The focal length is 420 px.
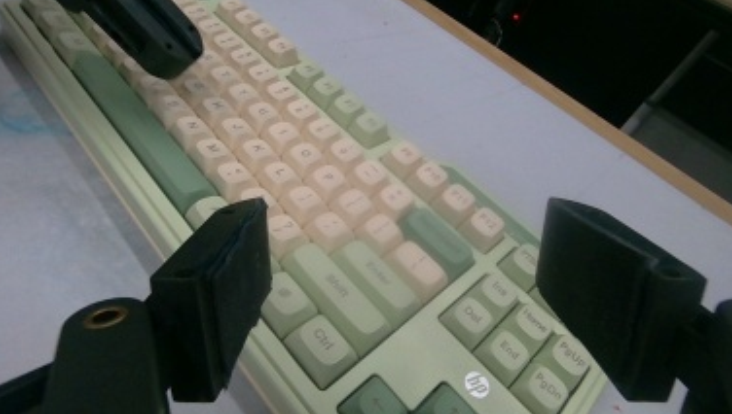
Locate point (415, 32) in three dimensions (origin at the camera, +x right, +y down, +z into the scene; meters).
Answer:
(0.053, -0.187, 0.454)

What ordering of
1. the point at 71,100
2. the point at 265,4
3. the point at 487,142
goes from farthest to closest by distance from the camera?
the point at 265,4 > the point at 487,142 > the point at 71,100

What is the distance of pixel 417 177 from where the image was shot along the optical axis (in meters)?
0.22

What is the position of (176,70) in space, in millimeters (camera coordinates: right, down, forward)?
(-88, -63, 198)

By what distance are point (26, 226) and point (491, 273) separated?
20.5 centimetres

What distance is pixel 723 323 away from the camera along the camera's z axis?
0.06 metres

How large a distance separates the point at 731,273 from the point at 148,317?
394mm

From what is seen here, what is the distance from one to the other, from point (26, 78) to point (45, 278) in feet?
0.46

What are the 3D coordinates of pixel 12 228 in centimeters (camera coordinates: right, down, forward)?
(-14.8, 0.9, 17.8)

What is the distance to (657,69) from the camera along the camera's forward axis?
4.567ft

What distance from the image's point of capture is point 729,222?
372 mm

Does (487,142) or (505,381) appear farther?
(487,142)

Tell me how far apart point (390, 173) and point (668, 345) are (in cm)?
16.7

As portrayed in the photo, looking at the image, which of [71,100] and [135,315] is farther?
[71,100]

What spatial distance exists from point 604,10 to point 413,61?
4.898 ft

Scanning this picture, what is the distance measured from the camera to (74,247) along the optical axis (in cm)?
18.0

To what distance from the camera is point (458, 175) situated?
0.24 m

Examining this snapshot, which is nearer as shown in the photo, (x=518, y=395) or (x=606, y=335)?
(x=606, y=335)

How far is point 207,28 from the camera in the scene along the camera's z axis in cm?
27.0

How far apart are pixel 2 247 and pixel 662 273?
0.22 metres

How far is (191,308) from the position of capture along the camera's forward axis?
0.215ft

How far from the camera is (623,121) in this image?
59.30 inches

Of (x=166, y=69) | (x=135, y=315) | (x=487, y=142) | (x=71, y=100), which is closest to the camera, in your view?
(x=135, y=315)
